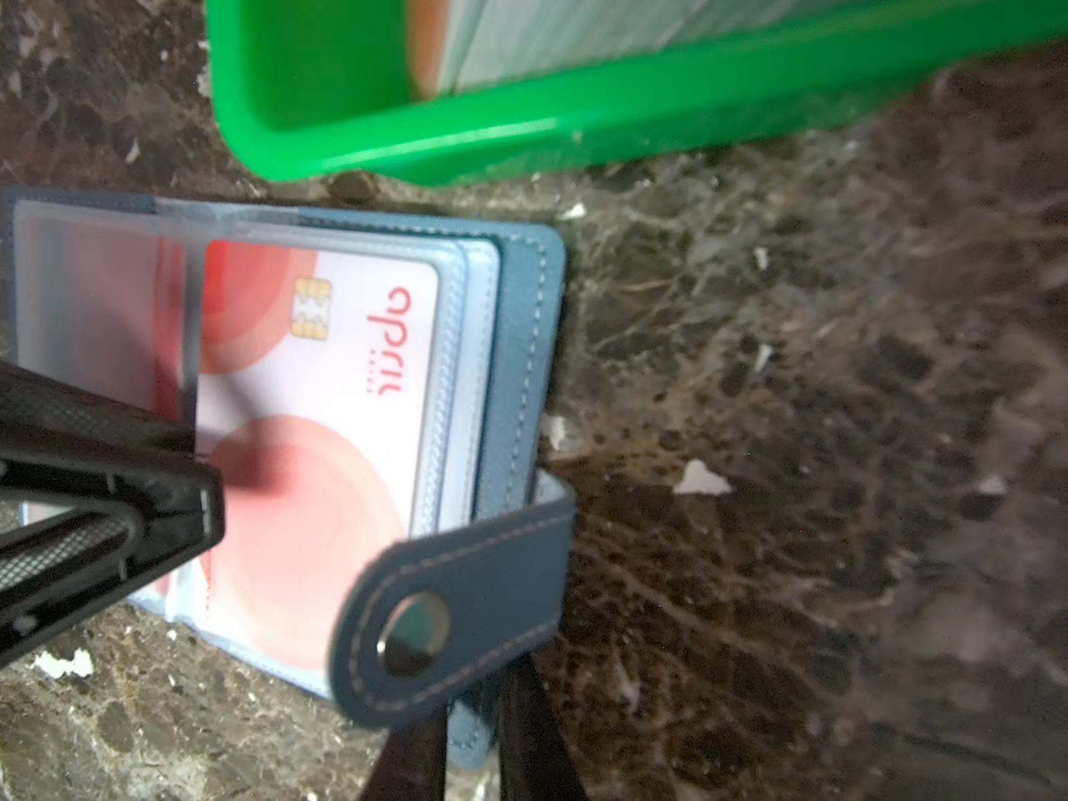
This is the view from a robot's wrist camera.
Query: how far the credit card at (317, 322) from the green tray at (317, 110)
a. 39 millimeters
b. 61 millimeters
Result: a
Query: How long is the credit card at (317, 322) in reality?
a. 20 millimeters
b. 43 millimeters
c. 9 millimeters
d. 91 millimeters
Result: d
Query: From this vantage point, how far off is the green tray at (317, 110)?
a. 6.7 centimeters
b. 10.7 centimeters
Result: a
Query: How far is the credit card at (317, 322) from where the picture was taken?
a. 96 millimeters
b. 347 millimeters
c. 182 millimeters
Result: a
